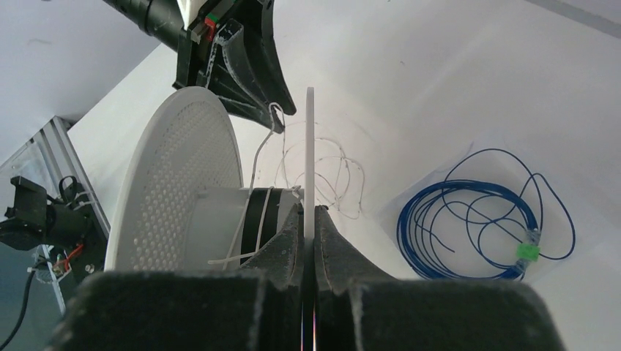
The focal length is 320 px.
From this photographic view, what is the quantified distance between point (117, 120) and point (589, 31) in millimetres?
787

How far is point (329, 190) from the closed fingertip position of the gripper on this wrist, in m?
0.289

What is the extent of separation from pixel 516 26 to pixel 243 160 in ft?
1.444

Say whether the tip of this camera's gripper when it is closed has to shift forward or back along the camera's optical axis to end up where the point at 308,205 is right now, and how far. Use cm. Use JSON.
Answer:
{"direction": "back", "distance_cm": 2.4}

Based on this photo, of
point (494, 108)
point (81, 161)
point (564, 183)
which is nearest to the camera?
point (564, 183)

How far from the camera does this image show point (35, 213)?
449 millimetres

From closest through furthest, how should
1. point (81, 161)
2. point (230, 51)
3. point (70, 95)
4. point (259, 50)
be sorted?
point (230, 51), point (259, 50), point (81, 161), point (70, 95)

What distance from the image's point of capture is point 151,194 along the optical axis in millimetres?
124

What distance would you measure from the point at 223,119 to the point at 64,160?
621mm

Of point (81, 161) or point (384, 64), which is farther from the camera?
point (81, 161)

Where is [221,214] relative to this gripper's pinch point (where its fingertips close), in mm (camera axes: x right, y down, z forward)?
(-45, 3, 12)

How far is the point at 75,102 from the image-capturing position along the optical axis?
700 millimetres

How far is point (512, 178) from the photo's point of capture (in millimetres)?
370

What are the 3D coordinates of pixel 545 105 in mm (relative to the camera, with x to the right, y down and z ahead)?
(288, -87, 388)

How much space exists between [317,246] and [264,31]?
0.215 m

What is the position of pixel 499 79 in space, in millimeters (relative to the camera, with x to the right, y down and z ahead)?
(248, -129, 418)

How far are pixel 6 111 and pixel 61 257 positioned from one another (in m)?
0.345

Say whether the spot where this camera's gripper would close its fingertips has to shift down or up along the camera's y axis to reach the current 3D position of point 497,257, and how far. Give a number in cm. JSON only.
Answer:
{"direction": "down", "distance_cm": 7.3}

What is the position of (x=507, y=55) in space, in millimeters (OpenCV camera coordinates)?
(264, -163, 426)

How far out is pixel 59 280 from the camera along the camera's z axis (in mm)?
523

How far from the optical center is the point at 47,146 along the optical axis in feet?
2.170

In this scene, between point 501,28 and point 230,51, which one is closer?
point 230,51

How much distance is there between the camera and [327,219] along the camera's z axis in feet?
0.397

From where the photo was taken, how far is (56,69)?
638mm

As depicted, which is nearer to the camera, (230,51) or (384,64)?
(230,51)

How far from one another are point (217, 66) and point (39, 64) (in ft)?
1.985

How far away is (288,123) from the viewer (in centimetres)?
49.7
